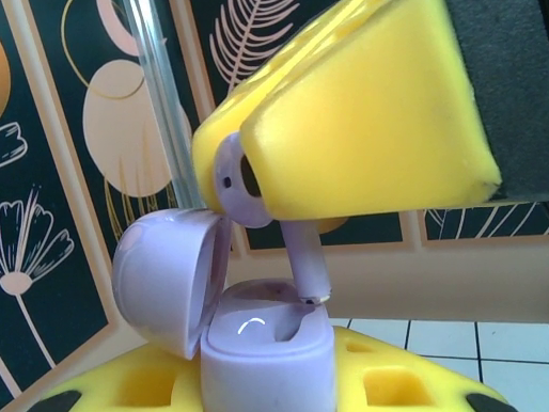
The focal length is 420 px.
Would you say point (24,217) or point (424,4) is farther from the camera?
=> Point (24,217)
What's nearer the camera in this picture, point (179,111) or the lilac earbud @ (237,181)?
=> The lilac earbud @ (237,181)
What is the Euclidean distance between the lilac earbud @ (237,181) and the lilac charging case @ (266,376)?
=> 28 mm
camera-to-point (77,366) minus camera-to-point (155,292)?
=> 558 mm
